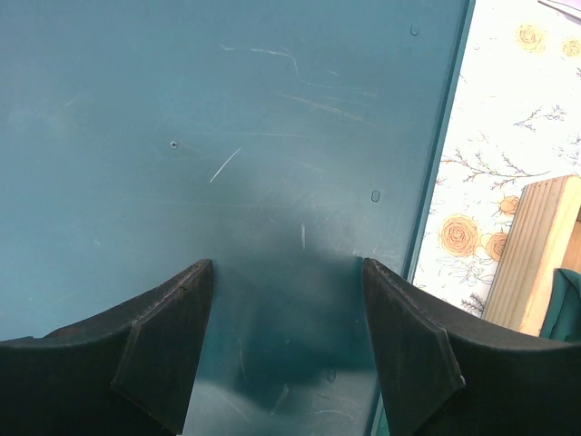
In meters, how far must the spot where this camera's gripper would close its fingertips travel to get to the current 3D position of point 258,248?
0.015

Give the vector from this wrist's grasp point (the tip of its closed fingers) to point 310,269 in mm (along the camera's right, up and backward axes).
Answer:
(10, -1, -4)

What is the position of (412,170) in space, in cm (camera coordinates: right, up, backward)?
(5.3, 2.3, -15.6)

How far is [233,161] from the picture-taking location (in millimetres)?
154

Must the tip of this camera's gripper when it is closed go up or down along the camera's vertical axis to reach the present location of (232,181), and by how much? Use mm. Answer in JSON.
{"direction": "up", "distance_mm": 37}

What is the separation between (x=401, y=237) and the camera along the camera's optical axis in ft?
0.508

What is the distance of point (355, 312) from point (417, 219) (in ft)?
0.159

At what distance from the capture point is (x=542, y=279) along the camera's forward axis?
0.267 meters

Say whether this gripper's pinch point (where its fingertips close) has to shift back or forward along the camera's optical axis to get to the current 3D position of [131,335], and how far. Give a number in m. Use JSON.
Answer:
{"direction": "back", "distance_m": 0.075}

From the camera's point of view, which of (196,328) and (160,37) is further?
(160,37)

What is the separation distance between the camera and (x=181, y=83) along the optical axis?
0.155 m

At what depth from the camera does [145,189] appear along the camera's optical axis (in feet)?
0.503

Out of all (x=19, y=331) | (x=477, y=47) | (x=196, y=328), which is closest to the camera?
(x=196, y=328)

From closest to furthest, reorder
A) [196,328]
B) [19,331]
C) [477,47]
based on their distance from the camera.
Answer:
[196,328], [19,331], [477,47]

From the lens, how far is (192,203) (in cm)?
15.4

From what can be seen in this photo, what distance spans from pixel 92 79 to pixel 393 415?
6.91 inches

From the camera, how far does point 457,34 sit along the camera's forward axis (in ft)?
0.530

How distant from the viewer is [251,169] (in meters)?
0.154

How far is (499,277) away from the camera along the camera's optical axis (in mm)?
310

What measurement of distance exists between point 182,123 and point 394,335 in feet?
0.393

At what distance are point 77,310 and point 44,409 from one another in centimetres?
10.9

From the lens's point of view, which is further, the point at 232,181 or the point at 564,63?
the point at 564,63

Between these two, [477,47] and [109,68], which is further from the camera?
[477,47]

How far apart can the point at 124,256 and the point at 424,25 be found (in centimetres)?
16.7

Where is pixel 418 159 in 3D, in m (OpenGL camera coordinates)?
(0.056, 0.028, -0.157)

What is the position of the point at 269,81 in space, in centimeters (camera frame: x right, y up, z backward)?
(-1.0, 6.2, -15.6)

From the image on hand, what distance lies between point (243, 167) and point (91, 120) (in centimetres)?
7.0
